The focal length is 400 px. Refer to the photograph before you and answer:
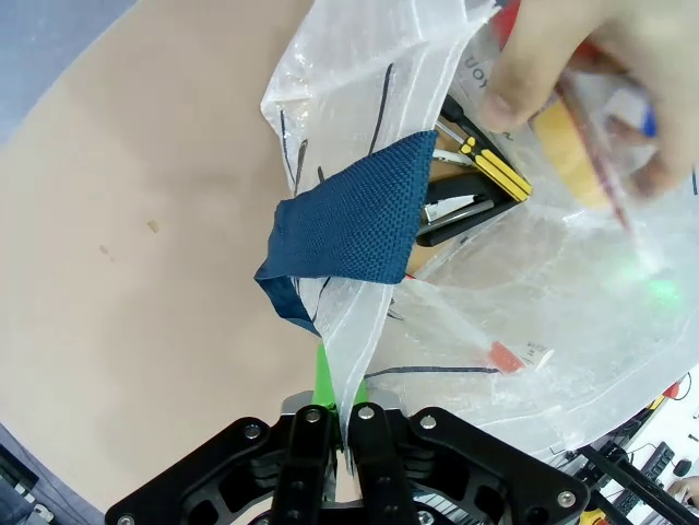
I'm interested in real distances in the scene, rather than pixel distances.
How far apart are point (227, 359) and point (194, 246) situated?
0.12 metres

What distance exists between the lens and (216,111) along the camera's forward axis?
0.33 meters

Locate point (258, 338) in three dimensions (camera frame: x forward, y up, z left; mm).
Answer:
(393, -72, 92)

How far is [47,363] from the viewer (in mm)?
355

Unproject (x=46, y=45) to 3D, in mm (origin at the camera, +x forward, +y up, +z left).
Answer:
(924, 774, 1054)

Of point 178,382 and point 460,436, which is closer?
point 460,436

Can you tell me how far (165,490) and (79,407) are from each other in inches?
16.60

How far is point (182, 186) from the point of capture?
13.59 inches

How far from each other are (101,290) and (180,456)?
0.22 metres

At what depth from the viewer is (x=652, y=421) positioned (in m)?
0.62

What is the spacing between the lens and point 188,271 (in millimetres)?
365

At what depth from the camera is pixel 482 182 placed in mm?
365

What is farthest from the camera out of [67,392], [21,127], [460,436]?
[67,392]

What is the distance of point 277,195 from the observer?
1.193 feet

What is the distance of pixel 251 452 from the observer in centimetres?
9.5

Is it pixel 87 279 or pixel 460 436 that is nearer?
pixel 460 436

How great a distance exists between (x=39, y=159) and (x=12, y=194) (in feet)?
0.17

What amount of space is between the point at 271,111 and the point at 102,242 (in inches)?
8.29

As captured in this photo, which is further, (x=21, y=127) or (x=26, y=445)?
(x=26, y=445)

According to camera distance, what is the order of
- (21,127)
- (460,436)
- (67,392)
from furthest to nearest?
(67,392) > (21,127) > (460,436)

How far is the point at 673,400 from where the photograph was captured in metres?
0.63

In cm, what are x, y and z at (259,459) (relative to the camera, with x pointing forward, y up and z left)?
(9.6, -5.1, 2.4)

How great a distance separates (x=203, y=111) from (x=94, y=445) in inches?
16.26
